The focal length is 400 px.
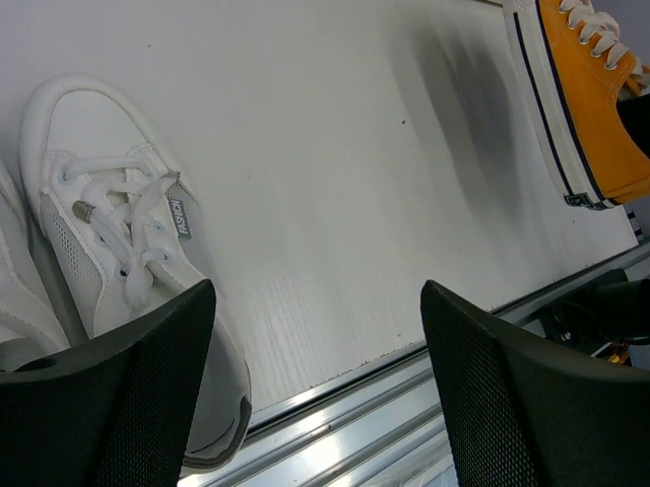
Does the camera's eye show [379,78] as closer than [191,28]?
No

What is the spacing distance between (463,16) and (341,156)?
1.048 feet

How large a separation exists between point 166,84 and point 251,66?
76mm

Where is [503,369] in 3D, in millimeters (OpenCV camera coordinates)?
(38, 27, 85)

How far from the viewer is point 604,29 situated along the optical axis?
33.3 centimetres

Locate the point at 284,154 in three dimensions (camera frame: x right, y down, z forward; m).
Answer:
(-0.034, -0.075, 0.327)

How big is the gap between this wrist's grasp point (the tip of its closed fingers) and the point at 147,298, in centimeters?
8.3

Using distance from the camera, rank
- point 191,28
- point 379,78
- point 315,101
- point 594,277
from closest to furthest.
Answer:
point 191,28
point 315,101
point 379,78
point 594,277

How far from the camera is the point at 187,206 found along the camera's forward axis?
232 mm

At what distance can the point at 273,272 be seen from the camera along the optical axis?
295 mm

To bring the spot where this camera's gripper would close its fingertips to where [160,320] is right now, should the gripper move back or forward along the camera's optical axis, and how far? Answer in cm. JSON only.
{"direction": "back", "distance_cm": 4.3}

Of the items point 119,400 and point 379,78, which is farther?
point 379,78

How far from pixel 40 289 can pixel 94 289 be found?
0.02m

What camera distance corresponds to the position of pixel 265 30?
1.154 ft

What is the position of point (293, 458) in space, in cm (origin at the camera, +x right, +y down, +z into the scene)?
(-2.2, 14.3, 26.6)

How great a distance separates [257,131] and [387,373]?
0.724 feet

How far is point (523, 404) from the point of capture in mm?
76

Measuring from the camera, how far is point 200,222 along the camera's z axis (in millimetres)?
240

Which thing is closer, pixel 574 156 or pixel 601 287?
pixel 574 156

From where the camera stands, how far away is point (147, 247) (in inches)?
7.46

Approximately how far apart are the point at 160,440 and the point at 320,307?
8.19 inches

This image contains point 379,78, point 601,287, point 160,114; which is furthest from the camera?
point 601,287

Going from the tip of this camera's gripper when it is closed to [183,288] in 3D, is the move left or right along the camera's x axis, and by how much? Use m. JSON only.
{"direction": "left", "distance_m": 0.065}

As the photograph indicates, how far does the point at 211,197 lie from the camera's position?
287 millimetres

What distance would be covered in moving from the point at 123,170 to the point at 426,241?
0.866 feet

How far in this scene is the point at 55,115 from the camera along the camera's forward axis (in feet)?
0.70

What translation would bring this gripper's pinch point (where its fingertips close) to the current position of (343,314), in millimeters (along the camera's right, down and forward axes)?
(17, 35, 164)
